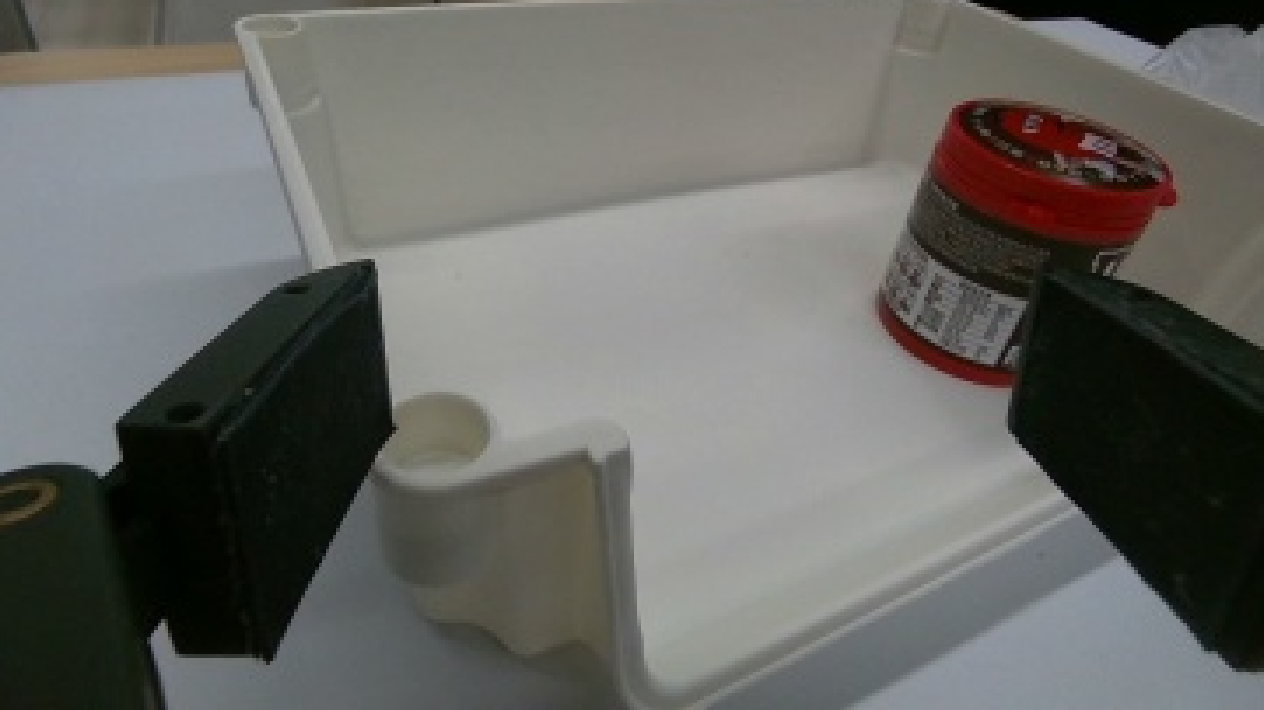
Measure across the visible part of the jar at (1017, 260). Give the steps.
Physical size ≈ 8.9 cm
Edges: (966, 380), (1080, 117)
Size in pixels = √((1080 − 966)² + (380 − 117)²) = 287 px
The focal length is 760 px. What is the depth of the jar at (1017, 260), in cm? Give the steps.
Depth = focal length × physical size / size in pixels = 760 × 8.9 / 287 = 23.6 cm
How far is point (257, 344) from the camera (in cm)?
7.7
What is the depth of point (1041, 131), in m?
0.23
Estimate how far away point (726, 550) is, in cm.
19.2
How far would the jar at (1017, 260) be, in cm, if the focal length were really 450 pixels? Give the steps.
Depth = focal length × physical size / size in pixels = 450 × 8.9 / 287 = 14.0 cm
